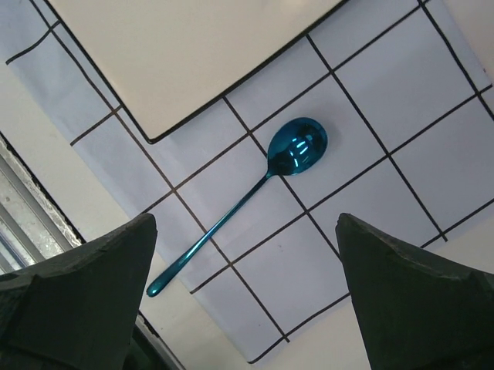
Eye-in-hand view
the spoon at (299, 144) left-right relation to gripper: right
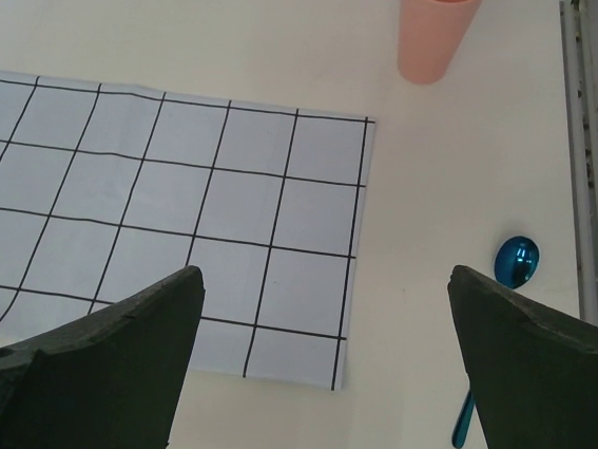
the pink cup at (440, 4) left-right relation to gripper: right
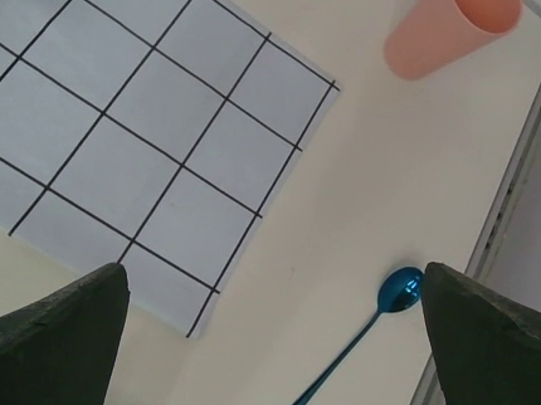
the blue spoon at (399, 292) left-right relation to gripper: right
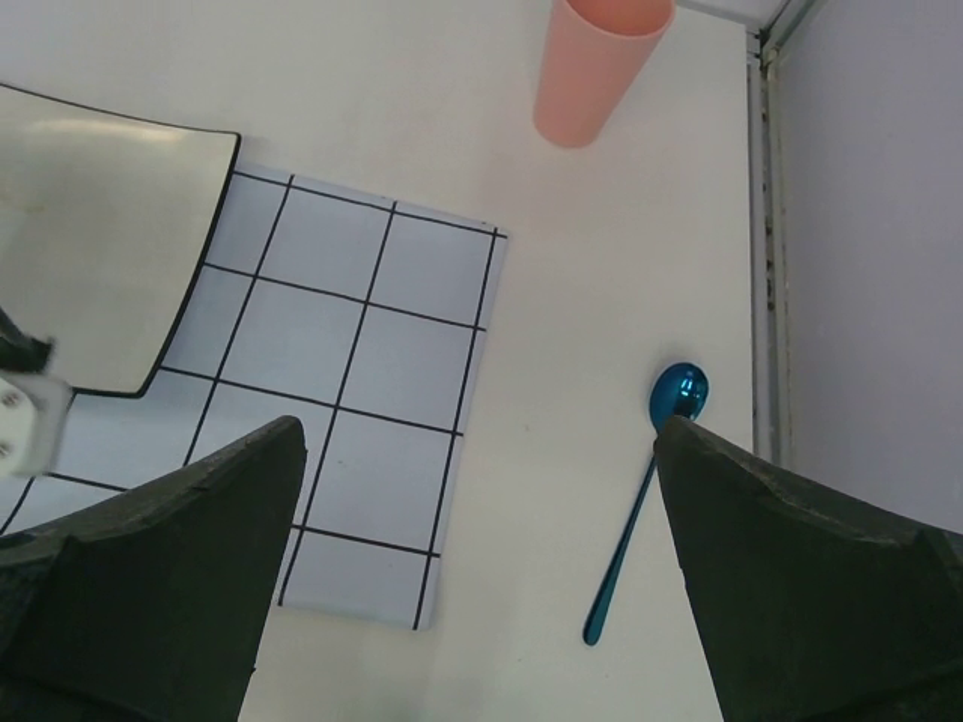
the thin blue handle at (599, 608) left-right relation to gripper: right
